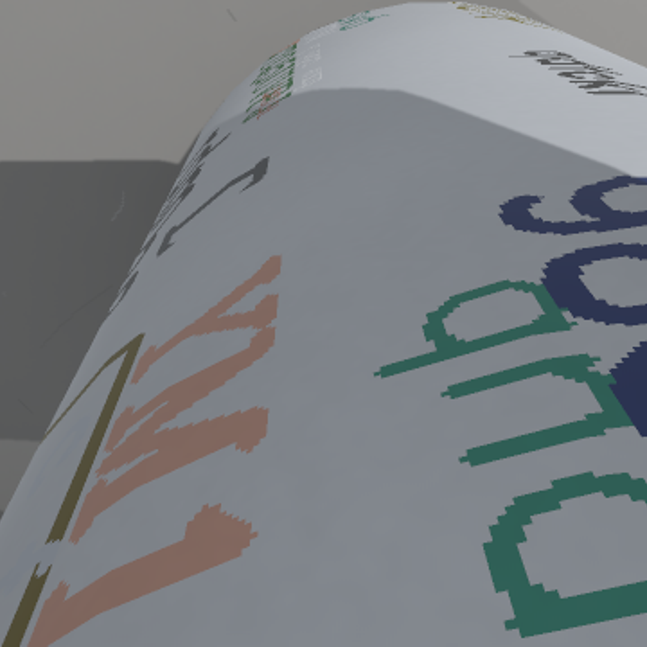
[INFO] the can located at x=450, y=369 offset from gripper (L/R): 0.7 cm right
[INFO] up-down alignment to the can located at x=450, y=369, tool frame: 10.3 cm up
